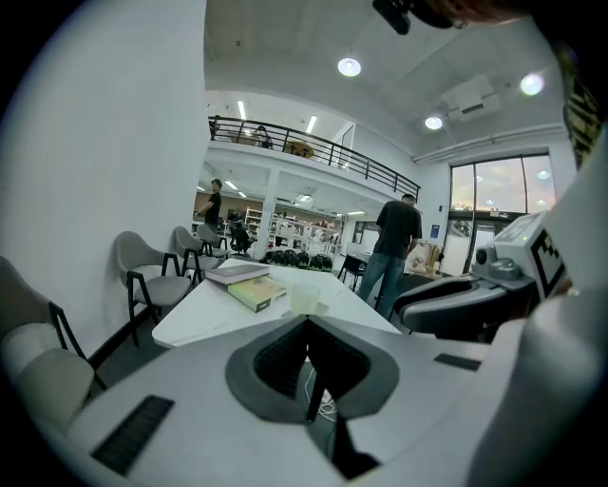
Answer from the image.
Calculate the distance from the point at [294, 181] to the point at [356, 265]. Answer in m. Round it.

3.1 metres

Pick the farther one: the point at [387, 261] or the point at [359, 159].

The point at [359, 159]

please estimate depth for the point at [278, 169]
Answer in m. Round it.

3.4 metres

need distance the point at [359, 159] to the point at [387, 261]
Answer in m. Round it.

3.8 metres

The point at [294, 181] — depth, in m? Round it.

4.2 metres

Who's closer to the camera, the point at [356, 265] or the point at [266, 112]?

The point at [356, 265]

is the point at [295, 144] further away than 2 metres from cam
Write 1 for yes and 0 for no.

1

